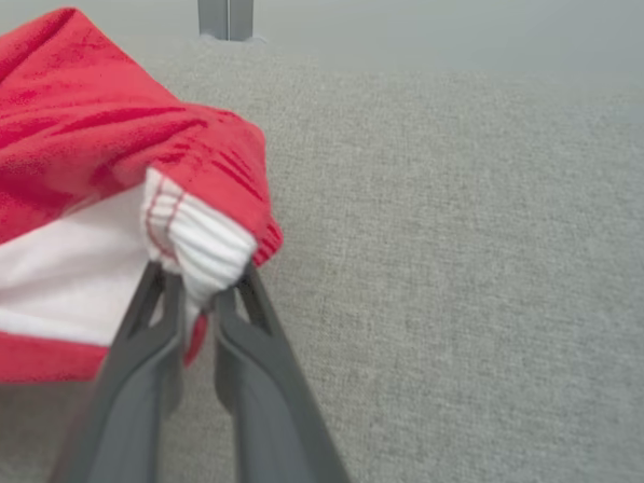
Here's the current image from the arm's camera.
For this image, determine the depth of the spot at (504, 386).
About 0.181 m.
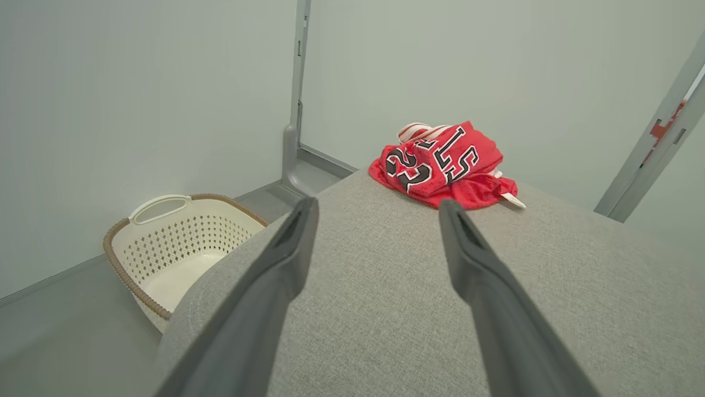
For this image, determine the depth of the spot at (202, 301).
About 0.256 m.
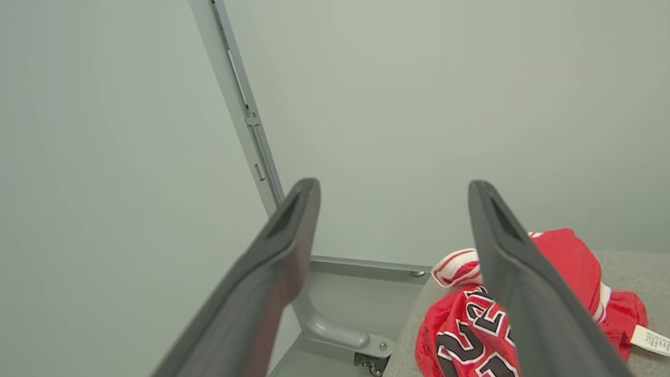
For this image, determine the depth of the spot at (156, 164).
About 0.557 m.
